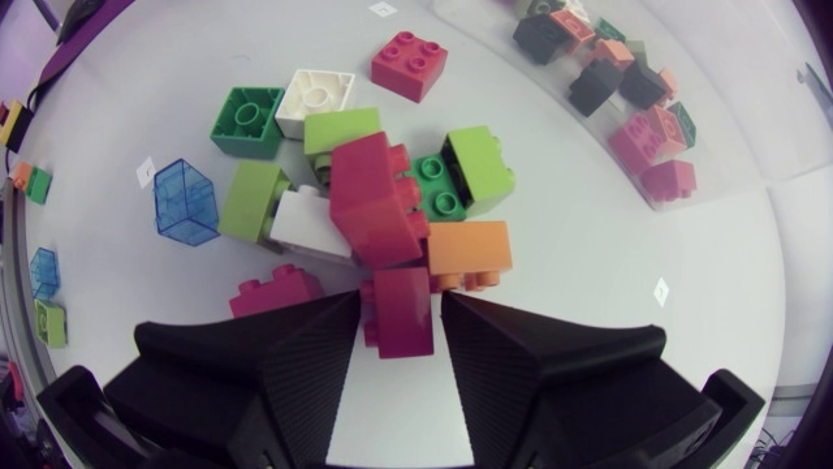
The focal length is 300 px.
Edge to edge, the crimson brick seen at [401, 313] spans 0.018 m.
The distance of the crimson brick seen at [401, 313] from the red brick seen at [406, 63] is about 0.122 m.
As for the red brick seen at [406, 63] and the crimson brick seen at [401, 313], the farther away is the red brick.
